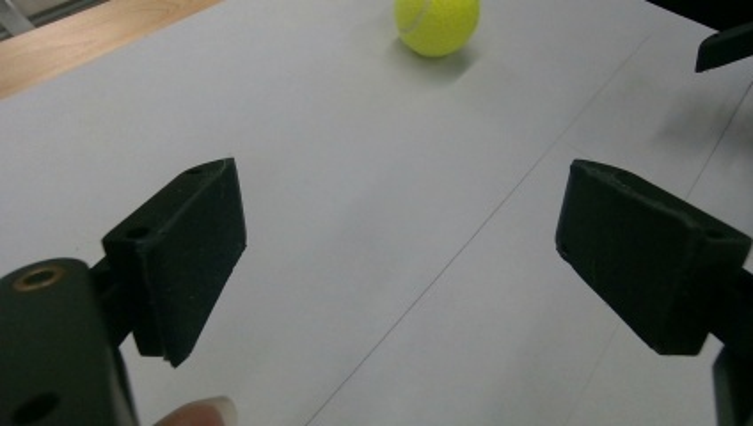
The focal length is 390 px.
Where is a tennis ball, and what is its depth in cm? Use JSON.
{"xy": [435, 22], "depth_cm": 27.8}
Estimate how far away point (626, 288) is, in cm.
7.9
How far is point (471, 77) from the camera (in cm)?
31.6
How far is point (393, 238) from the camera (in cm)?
23.0
